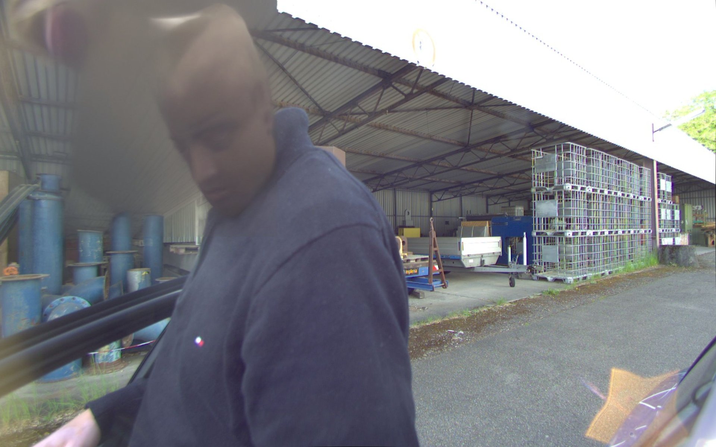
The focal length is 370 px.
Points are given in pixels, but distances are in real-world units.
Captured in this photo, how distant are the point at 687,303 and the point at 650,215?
26.7ft

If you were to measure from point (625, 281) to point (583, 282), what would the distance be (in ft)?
4.44

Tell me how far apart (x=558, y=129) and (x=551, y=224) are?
4.72 m

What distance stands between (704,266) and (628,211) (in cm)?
293

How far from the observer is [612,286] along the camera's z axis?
28.8ft

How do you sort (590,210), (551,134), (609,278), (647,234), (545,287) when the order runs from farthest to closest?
(551,134) > (647,234) > (590,210) > (609,278) > (545,287)

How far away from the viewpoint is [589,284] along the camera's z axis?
8.92 m

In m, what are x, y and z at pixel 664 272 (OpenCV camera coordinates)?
(9.54, 1.57, 11.34)

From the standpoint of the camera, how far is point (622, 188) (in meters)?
13.4

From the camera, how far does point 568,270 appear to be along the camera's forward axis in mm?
10194

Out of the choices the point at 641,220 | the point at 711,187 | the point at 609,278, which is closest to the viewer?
the point at 609,278

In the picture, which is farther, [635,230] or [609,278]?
[635,230]

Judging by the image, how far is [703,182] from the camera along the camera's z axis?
32.6 m

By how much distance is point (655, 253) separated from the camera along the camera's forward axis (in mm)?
13179

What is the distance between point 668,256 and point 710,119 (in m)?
46.3

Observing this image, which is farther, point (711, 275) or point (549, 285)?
point (711, 275)

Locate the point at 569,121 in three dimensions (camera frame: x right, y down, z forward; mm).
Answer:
(5358, -2324, 9168)

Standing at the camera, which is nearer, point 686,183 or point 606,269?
point 606,269

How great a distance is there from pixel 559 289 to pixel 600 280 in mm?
2304

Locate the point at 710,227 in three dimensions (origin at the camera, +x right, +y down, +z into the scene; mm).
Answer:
(25797, 553, 26701)

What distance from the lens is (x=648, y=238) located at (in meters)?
14.2

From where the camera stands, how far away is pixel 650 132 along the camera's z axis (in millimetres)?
13469

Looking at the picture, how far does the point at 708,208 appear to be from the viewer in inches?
1036
